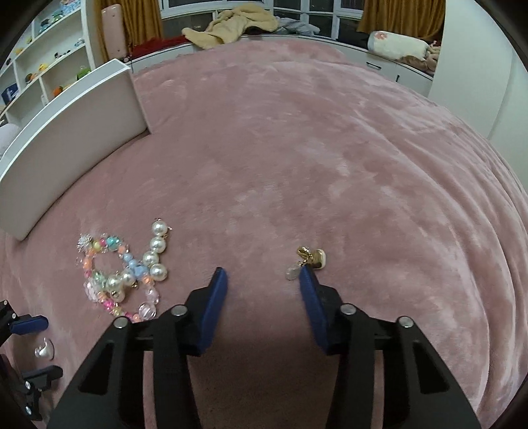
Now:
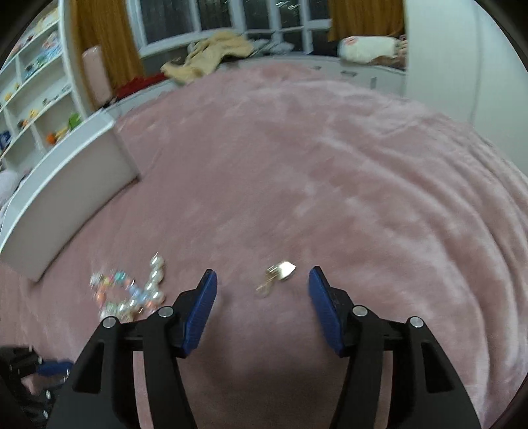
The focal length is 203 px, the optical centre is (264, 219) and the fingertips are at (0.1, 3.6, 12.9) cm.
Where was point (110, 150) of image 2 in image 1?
[121, 95]
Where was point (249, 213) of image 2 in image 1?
[275, 185]
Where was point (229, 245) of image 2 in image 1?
[250, 219]
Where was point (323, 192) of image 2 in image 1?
[357, 176]
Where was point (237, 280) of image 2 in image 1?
[258, 262]
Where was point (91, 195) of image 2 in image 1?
[92, 145]
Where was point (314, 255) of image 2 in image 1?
[347, 246]
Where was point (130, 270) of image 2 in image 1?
[126, 235]
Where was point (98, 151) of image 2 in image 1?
[108, 95]
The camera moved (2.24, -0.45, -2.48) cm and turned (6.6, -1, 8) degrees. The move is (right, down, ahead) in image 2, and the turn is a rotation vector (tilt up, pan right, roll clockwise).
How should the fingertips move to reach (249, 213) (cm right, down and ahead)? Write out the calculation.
In image 1: (275, 185)
Lens distortion: small
With the camera's turn undone = (275, 185) rotated by (-6.6, 1, -8) degrees = (275, 207)
Parallax in x = 275 − 249 = 26 px
Pixels from centre = 275 − 264 = 11 px
Depth = (focal length × move right − pixels from centre × move ahead) ÷ parallax = (203 × 2.24 − 11 × (-2.48)) ÷ 26 = (454.72 − (-27.28)) ÷ 26 = 482 ÷ 26 = 18.5 cm
Right of the camera = (x − centre x) × depth ÷ focal length = (249 − 264) × 18.5 ÷ 203 = -1.4 cm
Down from the camera = (y − centre y) × depth ÷ focal length = (213 − 219) × 18.5 ÷ 203 = -0.5 cm
Offset = (right, down, depth) − fingertips = (-1.4, -0.5, 18.5) − (0.1, 3.6, 12.9) = (-1.5, -4.1, 5.6) cm
Between the fingers? no
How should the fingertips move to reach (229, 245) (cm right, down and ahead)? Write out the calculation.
In image 1: (250, 219)
Lens distortion: small
With the camera's turn undone = (250, 219) rotated by (-6.6, 1, -8) degrees = (255, 244)
Parallax in x = 255 − 229 = 26 px
Pixels from centre = 255 − 264 = -9 px
Depth = (focal length × move right − pixels from centre × move ahead) ÷ parallax = (203 × 2.24 − (-9) × (-2.48)) ÷ 26 = (454.72 − 22.32) ÷ 26 = 432.4 ÷ 26 = 16.6 cm
Right of the camera = (x − centre x) × depth ÷ focal length = (229 − 264) × 16.6 ÷ 203 = -2.9 cm
Down from the camera = (y − centre y) × depth ÷ focal length = (245 − 219) × 16.6 ÷ 203 = 2.1 cm
Offset = (right, down, depth) − fingertips = (-2.9, 2.1, 16.6) − (0.1, 3.6, 12.9) = (-3.0, -1.5, 3.7) cm
Between the fingers? no
